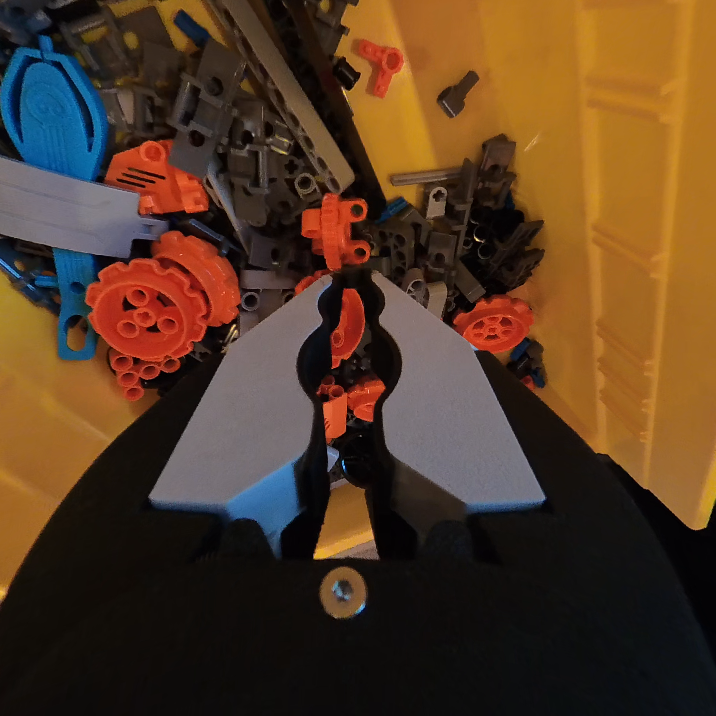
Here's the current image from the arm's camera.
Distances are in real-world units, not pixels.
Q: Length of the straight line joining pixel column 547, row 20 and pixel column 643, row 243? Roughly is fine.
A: 0.07 m.
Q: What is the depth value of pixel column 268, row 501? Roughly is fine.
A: 0.07 m.
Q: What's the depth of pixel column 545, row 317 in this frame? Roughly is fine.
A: 0.20 m.
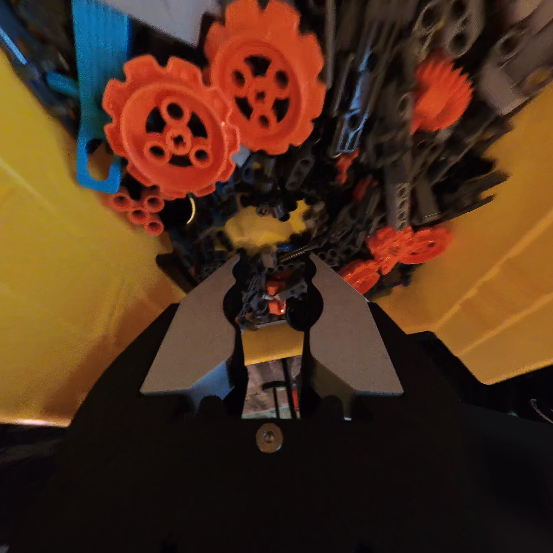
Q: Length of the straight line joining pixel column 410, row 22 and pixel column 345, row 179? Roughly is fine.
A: 0.05 m.
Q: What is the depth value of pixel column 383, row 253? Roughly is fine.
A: 0.15 m.
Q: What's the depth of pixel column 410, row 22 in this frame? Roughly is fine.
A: 0.07 m.
